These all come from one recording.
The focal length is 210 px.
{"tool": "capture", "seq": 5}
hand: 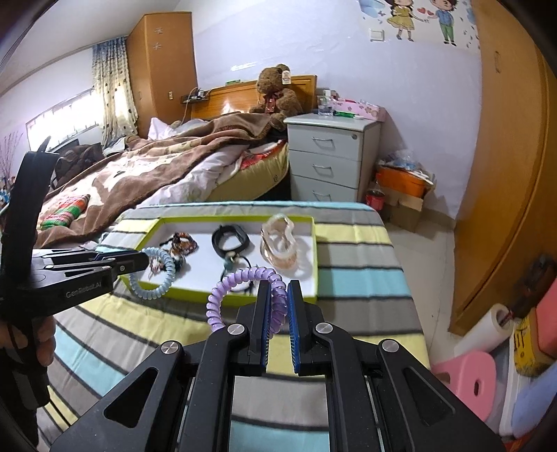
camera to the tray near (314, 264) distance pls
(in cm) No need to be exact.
25 cm from the camera.
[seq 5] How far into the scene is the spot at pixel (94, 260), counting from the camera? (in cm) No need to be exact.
Its depth is about 15 cm.
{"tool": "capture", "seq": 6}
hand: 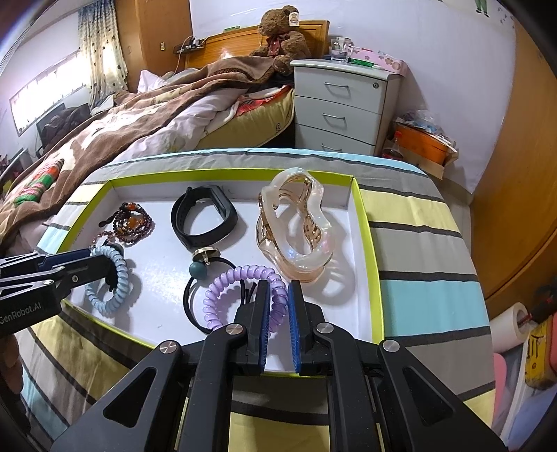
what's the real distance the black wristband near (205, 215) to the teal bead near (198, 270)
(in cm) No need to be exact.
Around 7 cm.
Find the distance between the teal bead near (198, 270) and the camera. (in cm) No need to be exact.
14 cm, roughly.
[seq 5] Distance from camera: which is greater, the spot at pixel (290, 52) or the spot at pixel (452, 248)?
That's the spot at pixel (290, 52).
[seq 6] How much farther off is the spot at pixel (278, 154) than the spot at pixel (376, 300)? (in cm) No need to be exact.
by 15 cm
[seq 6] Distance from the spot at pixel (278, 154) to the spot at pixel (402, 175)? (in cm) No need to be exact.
approx 16 cm
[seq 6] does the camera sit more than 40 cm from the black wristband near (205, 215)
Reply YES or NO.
NO.
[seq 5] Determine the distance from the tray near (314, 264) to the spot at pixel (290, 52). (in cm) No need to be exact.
That's roughly 160 cm.
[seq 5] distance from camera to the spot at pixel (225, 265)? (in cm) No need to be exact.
That's 29 cm.
